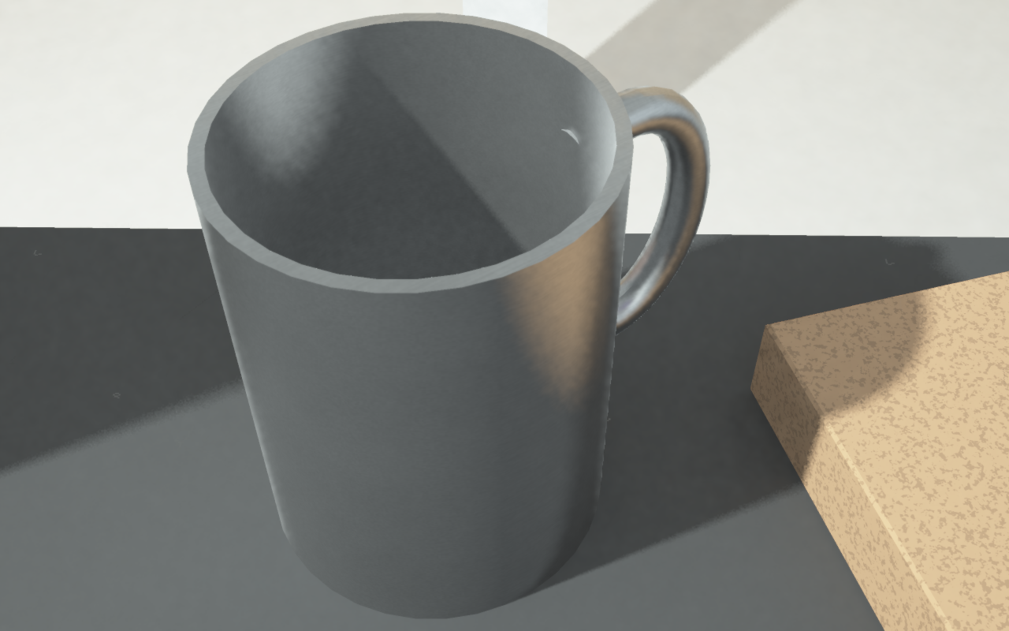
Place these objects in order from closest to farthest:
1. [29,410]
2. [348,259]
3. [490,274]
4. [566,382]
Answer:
[490,274] → [566,382] → [348,259] → [29,410]

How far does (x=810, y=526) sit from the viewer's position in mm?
268

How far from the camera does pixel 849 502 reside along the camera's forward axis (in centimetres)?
25.3

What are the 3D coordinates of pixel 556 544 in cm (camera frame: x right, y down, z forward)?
(1.1, 5.0, 25.1)

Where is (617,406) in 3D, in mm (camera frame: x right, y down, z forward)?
(29, 23, 293)

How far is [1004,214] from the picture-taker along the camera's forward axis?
1.678 meters

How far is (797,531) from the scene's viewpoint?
26.7 cm

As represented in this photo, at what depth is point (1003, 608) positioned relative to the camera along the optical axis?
0.225m

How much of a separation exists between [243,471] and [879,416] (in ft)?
0.493

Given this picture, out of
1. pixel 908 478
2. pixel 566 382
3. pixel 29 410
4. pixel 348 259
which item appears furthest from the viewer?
pixel 29 410

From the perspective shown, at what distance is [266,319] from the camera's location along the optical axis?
19.3 cm

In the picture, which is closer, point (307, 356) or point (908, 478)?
point (307, 356)

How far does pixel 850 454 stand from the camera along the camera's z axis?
250mm

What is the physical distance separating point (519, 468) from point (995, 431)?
0.112 meters

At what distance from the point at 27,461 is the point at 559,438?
0.465 feet

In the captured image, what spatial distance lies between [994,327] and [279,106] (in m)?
0.175

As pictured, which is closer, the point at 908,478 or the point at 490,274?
the point at 490,274

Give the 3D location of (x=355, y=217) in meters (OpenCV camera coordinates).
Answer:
(-0.034, -0.022, 0.261)

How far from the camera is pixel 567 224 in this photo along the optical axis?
248mm

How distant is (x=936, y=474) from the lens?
9.71 inches

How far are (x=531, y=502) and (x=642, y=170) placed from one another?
1.555 meters
